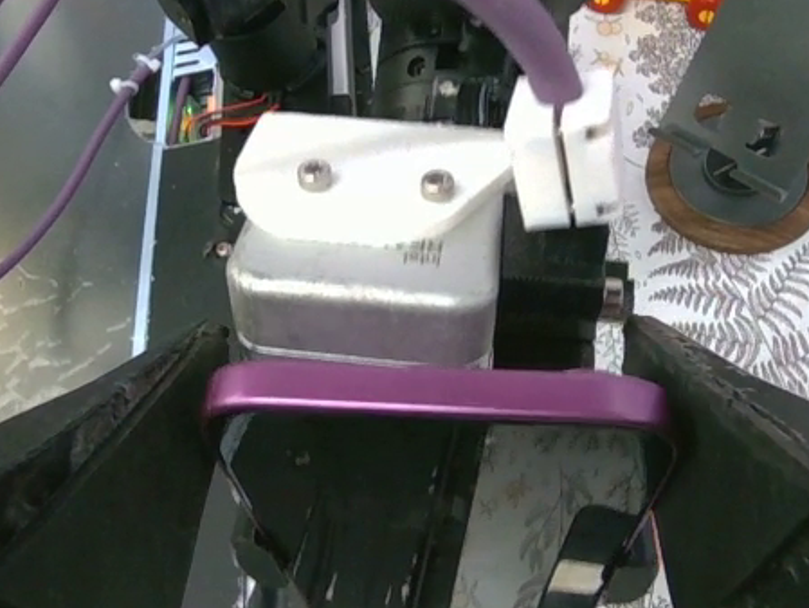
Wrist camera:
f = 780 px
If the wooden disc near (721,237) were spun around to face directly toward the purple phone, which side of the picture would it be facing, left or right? left
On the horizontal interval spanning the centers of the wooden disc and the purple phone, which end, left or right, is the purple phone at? left
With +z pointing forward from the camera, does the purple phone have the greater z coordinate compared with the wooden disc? no
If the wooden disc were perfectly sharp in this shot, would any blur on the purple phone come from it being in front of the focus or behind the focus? in front of the focus
